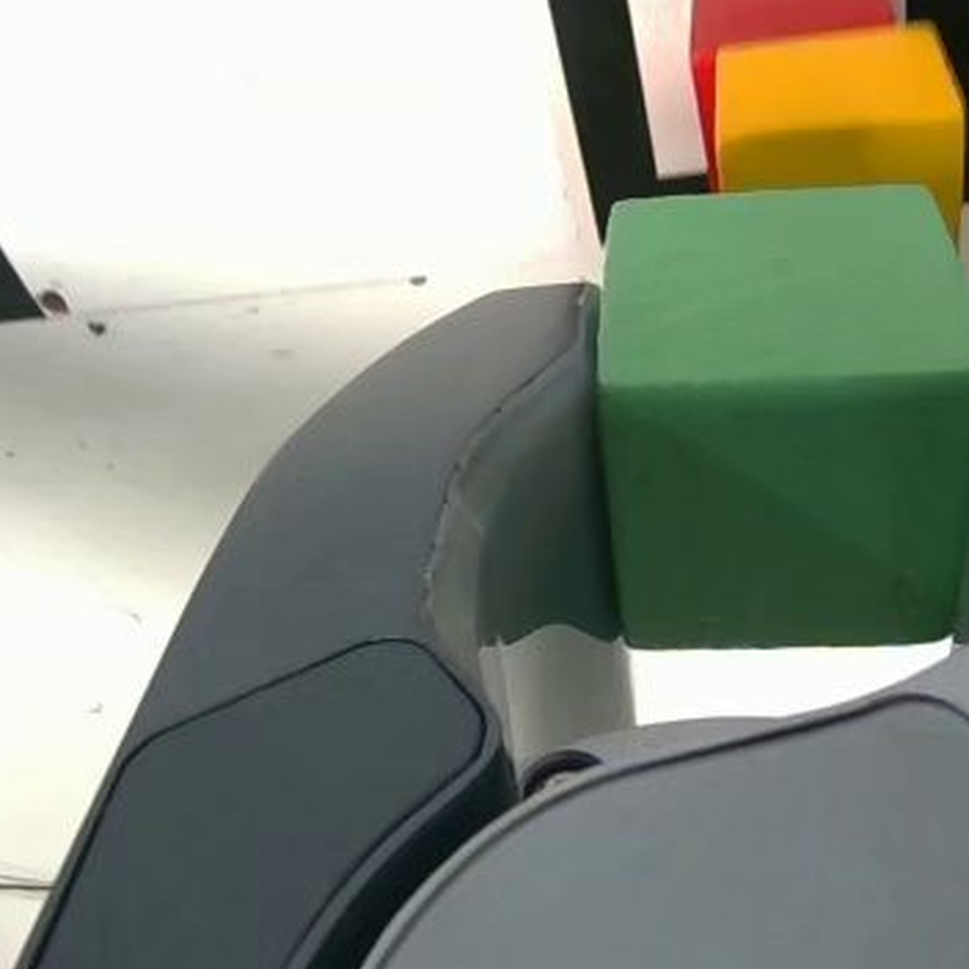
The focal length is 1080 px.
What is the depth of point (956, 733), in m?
0.06
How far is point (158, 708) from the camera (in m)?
0.07
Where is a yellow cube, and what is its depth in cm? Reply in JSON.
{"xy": [852, 105], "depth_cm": 17.7}
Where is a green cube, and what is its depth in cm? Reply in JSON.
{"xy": [827, 450], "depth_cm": 10.4}
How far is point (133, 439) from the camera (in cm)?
34.7
